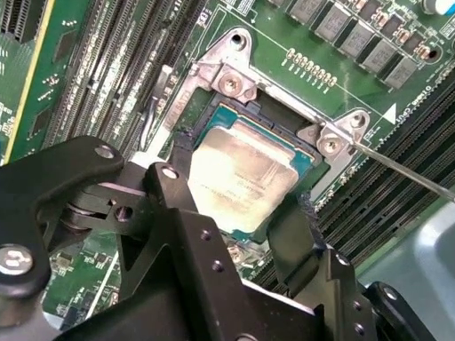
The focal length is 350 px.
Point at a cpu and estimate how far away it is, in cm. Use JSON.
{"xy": [240, 168], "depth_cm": 14.3}
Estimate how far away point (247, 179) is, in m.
0.146
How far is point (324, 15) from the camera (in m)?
0.114
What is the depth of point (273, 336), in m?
0.077
